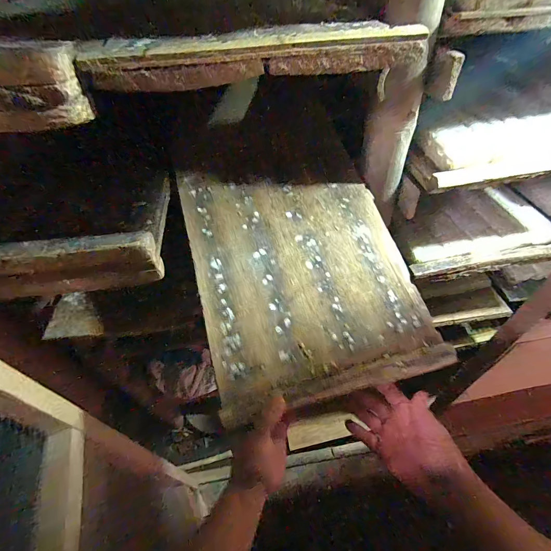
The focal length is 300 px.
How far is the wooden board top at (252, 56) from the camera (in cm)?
28.0
